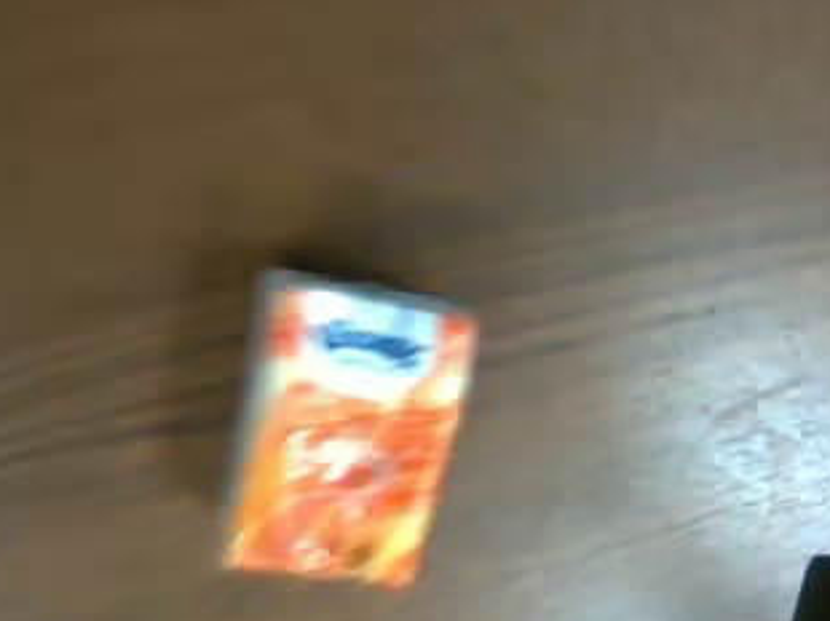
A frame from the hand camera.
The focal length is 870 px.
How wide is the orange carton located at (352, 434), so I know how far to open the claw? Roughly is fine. around 2 inches
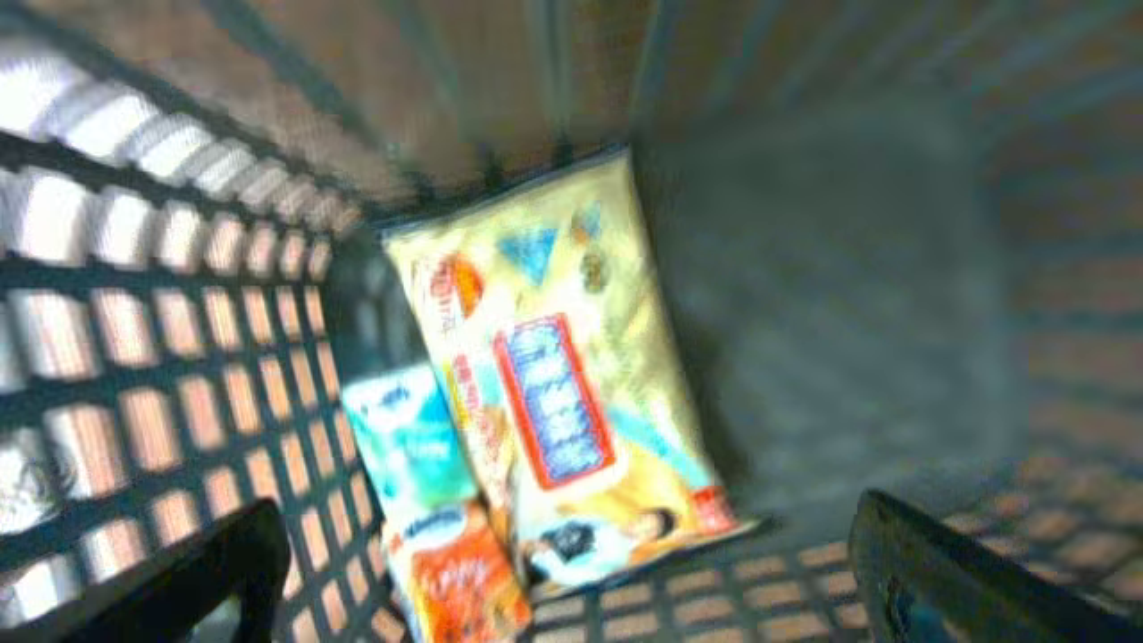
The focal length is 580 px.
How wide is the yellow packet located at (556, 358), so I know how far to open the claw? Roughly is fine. around 4 inches
